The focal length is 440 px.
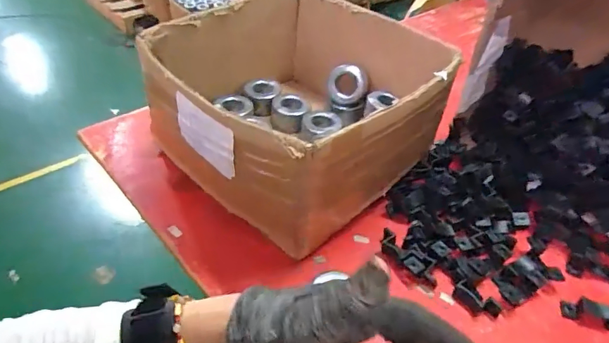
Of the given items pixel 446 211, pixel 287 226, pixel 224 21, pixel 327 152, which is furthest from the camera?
pixel 224 21

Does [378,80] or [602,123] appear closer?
[602,123]

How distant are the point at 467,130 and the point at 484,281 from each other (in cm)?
27.2

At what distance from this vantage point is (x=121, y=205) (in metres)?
1.812

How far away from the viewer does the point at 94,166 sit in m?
1.785

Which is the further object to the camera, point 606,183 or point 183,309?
point 606,183

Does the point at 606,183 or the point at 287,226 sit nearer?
the point at 287,226

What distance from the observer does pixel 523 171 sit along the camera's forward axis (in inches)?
25.18

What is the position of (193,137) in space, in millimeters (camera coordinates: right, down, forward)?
(-127, -39, 497)

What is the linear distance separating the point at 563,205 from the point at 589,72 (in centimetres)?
19.7

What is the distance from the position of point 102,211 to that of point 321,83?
1339 millimetres

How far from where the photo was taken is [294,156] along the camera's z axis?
1.355 ft

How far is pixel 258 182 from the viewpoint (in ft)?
1.537

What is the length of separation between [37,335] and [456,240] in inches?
17.56

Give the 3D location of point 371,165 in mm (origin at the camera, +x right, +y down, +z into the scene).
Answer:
(77, -7, 494)

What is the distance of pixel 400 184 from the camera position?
62.9 centimetres

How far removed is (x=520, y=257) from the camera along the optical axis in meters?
0.533

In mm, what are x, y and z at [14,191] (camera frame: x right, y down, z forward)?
(-1130, 78, 1695)

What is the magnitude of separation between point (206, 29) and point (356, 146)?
14.91 inches

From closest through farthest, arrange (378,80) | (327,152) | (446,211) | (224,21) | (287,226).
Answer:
(327,152) < (287,226) < (446,211) < (224,21) < (378,80)

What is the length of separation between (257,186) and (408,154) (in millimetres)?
208

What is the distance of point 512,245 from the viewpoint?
21.61 inches

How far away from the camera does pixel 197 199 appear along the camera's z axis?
22.42 inches
